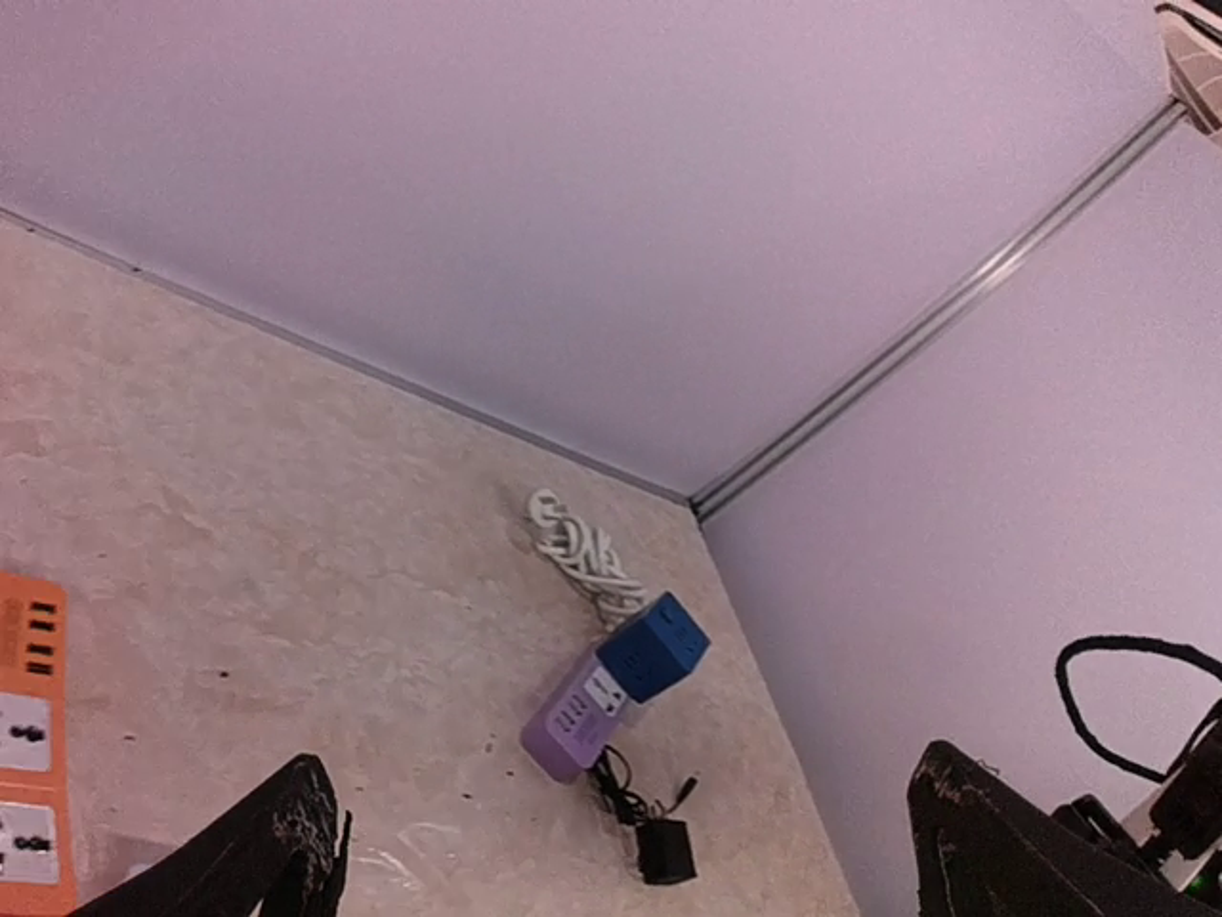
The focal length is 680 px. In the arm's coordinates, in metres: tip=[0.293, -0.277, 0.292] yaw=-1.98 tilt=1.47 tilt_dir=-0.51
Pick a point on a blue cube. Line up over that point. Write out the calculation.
Blue cube: pixel (659, 644)
Where the gripper would land: below the image
Gap right in the image ≈ 0.239 m
Gap up in the image ≈ 0.290 m
Image right, in the arm's axes = (cos(yaw), sin(yaw)) = (cos(-1.98), sin(-1.98)) = (-0.398, -0.917)
Image up, in the arm's axes = (-sin(yaw), cos(yaw)) = (0.917, -0.398)
Move = gap right · image right + gap up · image up = 0.239 · (-0.398, -0.917) + 0.290 · (0.917, -0.398) = (0.171, -0.335) m
Goal = tip + move = (0.293, -0.277) + (0.171, -0.335) = (0.464, -0.612) m
Distance to move = √(0.171² + (-0.335)²) = 0.376 m
Lined up to begin with (within 0.02 m)? 0.376 ≥ 0.02, so no
